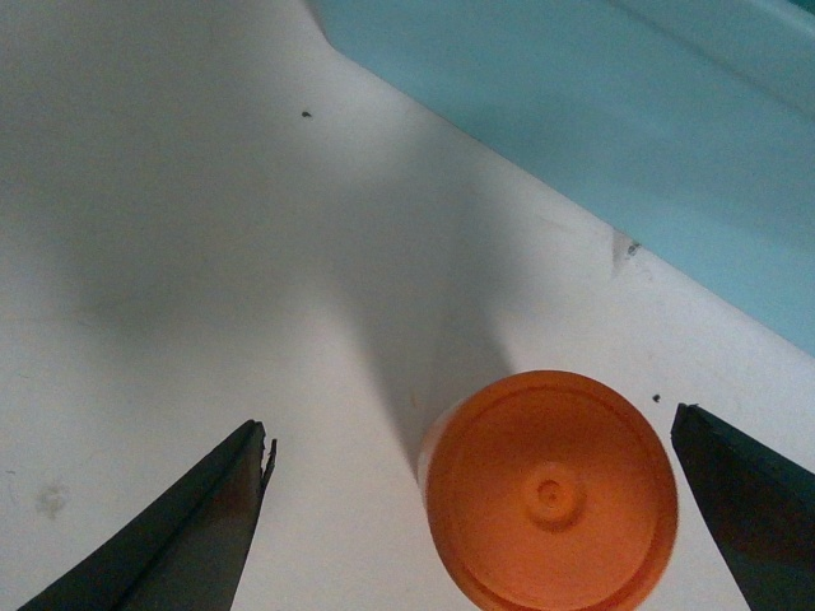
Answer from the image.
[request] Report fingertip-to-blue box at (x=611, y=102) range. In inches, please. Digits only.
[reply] 3.6
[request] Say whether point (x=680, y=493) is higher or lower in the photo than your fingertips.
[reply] lower
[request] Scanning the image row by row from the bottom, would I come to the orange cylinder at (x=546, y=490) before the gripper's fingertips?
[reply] yes
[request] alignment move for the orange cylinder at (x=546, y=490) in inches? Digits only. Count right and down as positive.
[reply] 0.7, 0.1
